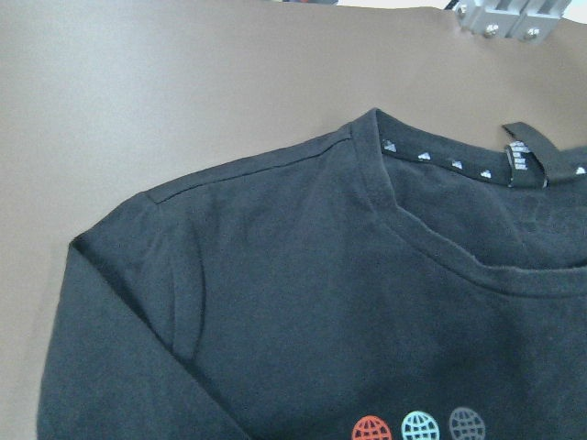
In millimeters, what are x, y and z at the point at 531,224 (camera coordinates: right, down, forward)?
(137, 1, 247)

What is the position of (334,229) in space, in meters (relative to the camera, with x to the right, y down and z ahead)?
(0.021, 0.004, 0.227)

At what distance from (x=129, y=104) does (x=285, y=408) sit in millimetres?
198

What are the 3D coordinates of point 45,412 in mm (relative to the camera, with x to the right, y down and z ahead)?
(-103, 79, 176)

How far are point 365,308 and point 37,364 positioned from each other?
154 millimetres

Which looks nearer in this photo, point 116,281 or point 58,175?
point 116,281

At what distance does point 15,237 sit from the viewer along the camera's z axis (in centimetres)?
21.8

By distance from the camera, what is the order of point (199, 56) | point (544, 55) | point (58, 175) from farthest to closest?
point (544, 55)
point (199, 56)
point (58, 175)

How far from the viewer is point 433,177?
0.249 metres

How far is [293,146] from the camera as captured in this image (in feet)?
0.824

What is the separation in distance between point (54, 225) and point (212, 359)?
11.1 cm

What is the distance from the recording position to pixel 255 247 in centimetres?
21.9

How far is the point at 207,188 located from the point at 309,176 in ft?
0.186

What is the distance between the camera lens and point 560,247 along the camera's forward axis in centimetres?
24.0

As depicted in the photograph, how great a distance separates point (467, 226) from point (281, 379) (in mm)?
130

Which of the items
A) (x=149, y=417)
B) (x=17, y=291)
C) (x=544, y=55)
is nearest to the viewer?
(x=149, y=417)

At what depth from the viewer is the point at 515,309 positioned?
21.9 centimetres

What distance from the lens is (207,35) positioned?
29.8 cm

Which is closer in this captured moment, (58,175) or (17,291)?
(17,291)

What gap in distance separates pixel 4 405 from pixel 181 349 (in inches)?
3.06

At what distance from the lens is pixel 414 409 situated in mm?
195

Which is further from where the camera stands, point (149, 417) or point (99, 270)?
point (99, 270)

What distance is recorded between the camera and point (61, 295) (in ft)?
0.651
